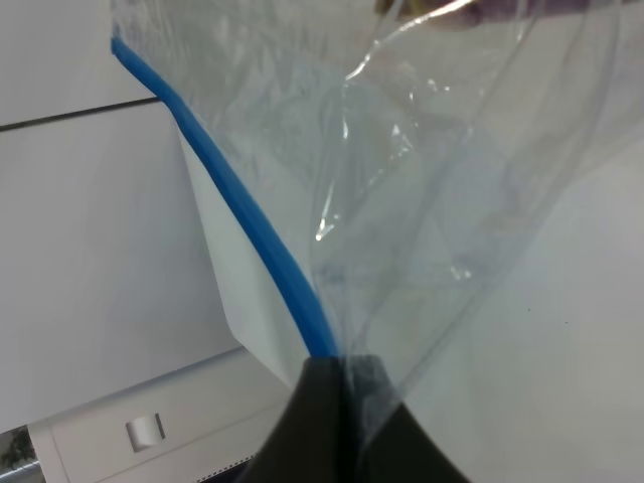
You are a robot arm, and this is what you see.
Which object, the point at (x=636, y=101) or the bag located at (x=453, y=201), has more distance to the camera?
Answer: the bag located at (x=453, y=201)
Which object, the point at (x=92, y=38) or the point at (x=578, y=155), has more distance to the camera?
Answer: the point at (x=92, y=38)
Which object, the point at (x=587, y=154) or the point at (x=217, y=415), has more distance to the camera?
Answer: the point at (x=217, y=415)
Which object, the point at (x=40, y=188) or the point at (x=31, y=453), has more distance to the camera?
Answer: the point at (x=31, y=453)
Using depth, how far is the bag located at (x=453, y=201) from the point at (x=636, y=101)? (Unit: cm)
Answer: roughly 9.8cm
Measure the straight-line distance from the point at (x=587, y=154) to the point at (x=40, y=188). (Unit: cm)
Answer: roughly 53.6cm
